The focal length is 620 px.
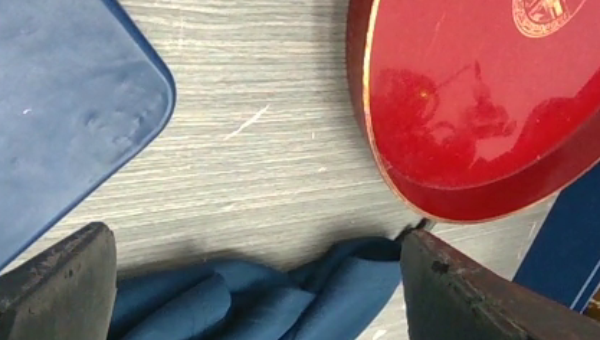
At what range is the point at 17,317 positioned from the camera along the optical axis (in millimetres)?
88

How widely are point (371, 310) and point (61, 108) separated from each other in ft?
0.780

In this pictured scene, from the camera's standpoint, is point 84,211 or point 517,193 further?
point 517,193

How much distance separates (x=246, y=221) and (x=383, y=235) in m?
0.111

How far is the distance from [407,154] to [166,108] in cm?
16.4

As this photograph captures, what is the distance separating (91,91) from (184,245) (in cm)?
10.7

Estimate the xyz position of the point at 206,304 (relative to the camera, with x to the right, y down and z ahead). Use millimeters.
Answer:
(-45, 65, 300)

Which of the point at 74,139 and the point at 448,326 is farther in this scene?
the point at 74,139

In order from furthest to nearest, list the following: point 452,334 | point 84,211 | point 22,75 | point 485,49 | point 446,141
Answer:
point 446,141 > point 485,49 > point 84,211 > point 22,75 > point 452,334

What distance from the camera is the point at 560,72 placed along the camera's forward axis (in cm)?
40.5

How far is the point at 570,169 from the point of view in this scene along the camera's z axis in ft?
1.442

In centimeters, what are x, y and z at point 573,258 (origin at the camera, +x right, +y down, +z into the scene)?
(21.1, 6.8, 49.4)

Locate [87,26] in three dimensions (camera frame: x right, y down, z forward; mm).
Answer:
(-75, -51, 215)

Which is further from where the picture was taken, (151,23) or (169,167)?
(169,167)

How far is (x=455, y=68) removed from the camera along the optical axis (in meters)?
0.346

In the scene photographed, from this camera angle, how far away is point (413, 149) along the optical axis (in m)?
0.366

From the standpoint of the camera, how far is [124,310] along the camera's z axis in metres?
0.284

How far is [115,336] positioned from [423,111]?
20.1 centimetres

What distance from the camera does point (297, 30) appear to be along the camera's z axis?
0.910ft

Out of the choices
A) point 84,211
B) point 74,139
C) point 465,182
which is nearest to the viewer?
point 74,139

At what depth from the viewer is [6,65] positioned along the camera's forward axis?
20.7 centimetres

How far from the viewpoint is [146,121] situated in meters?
0.247

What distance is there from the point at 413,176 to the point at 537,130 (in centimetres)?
10.8
